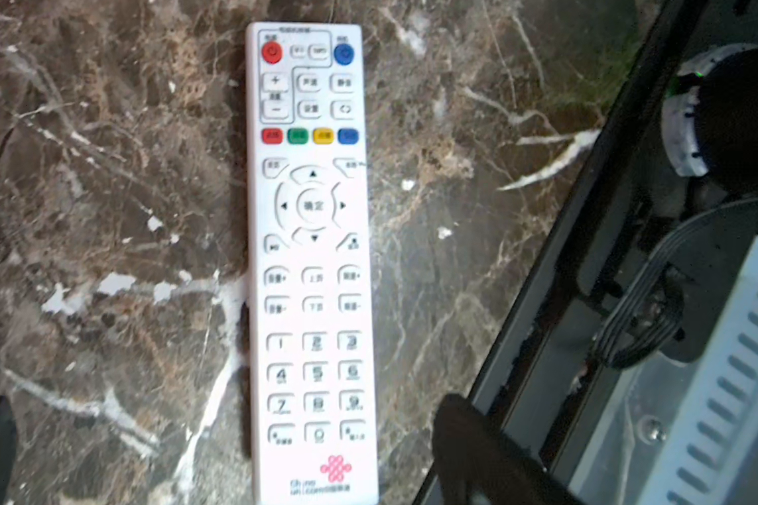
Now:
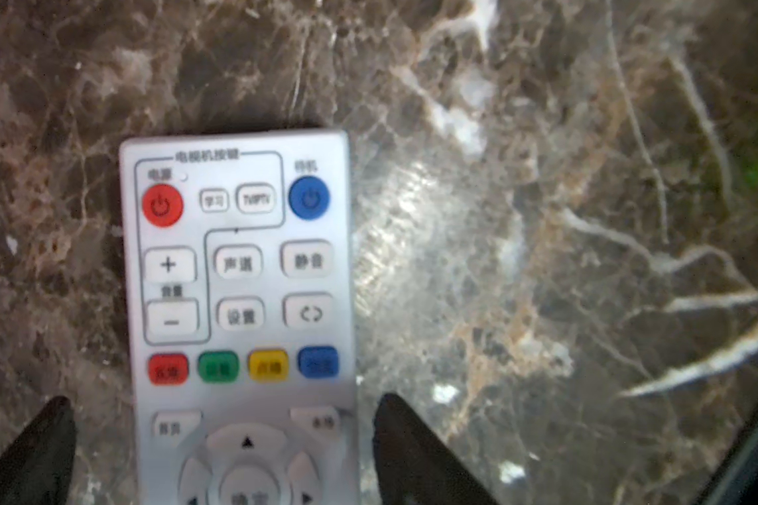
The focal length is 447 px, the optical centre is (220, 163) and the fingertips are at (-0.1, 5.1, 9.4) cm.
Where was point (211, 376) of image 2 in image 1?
[294, 140]
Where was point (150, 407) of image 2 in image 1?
[262, 156]
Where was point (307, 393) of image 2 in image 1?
[343, 151]
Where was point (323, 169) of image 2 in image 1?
[351, 41]
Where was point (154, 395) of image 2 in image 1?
[265, 149]
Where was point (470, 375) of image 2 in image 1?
[421, 175]
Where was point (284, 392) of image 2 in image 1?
[331, 149]
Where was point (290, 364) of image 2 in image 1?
[334, 136]
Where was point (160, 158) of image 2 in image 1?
[270, 29]
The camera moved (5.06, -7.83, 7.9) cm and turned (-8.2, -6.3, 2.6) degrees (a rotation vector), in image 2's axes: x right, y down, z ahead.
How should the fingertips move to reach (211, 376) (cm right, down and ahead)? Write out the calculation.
Same point in image 1: (294, 140)
Lens distortion: small
With the camera's turn undone = (294, 140) rotated by (8.2, 6.3, -2.6) degrees = (345, 69)
Shift in y = 69 − 376 = -307 px
Pixels from centre = 69 − 163 = -94 px
Depth = (focal length × move down − pixels from centre × move ahead) / shift = (447 × (-7.83) − (-94) × 7.9) / (-307) = (-3500.01 − (-742.6)) / (-307) = -2757.41 / (-307) = 9.0 cm
Right of the camera ≈ -0.2 cm
Down from the camera ≈ 4.0 cm
From the fingertips = (right, down, depth) − fingertips = (-0.2, 4.0, 9.0) − (-0.1, 5.1, 9.4) = (-0.1, -1.1, -0.4) cm
If I closed now, would that point be between the fingertips? maybe
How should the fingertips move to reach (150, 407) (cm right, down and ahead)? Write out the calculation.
Same point in image 1: (262, 156)
Lens distortion: small
With the camera's turn undone = (262, 156) rotated by (8.2, 6.3, -2.6) degrees = (311, 88)
Shift in y = 88 − 407 = -319 px
Pixels from centre = 88 − 163 = -75 px
Depth = (focal length × move down − pixels from centre × move ahead) / shift = (447 × (-7.83) − (-75) × 7.9) / (-319) = (-3500.01 − (-592.5)) / (-319) = -2907.51 / (-319) = 9.1 cm
Right of the camera ≈ -1.4 cm
Down from the camera ≈ 4.7 cm
From the fingertips = (right, down, depth) − fingertips = (-1.4, 4.7, 9.1) − (-0.1, 5.1, 9.4) = (-1.3, -0.4, -0.3) cm
If I closed now, would that point be between the fingertips? yes
